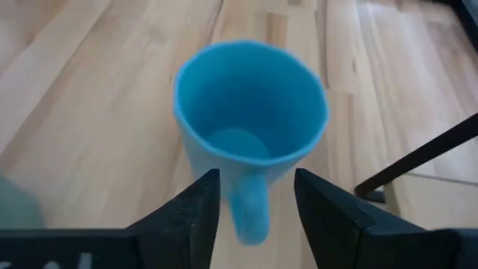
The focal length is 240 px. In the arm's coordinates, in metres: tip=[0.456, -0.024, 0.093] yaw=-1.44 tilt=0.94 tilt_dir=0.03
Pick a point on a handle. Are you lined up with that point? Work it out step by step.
Handle: at (248, 198)
Where the gripper would land if it went straight down: (253, 190)
Offset right in the image ~ -0.003 m
Offset up in the image ~ -0.004 m
Image right, in the arm's axes = (cos(yaw), sin(yaw)) = (cos(-1.44), sin(-1.44)) = (0.130, -0.991)
Image up, in the arm's axes = (-sin(yaw), cos(yaw)) = (0.991, 0.130)
Move = offset right * image right + offset up * image up = -0.003 * (0.130, -0.991) + (-0.004) * (0.991, 0.130) = (-0.004, 0.002) m
Goal = tip + move = (0.456, -0.024) + (-0.004, 0.002) = (0.452, -0.022) m
Length of the move = sqrt((-0.004)**2 + 0.002**2) = 0.004 m
Lined up (within 0.02 m)? 0.004 < 0.02, so yes
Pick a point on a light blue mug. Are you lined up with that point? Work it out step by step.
Light blue mug: at (251, 109)
Where the gripper would land if it went straight down: (253, 190)
Offset right in the image ~ 0.008 m
Offset up in the image ~ 0.085 m
Image right, in the arm's axes = (cos(yaw), sin(yaw)) = (cos(-1.44), sin(-1.44)) = (0.130, -0.991)
Image up, in the arm's axes = (-sin(yaw), cos(yaw)) = (0.991, 0.130)
Move = offset right * image right + offset up * image up = 0.008 * (0.130, -0.991) + 0.085 * (0.991, 0.130) = (0.085, 0.003) m
Goal = tip + move = (0.456, -0.024) + (0.085, 0.003) = (0.541, -0.021) m
Length of the move = sqrt(0.085**2 + 0.003**2) = 0.085 m
Lined up (within 0.02 m)? 0.085 >= 0.02, so no
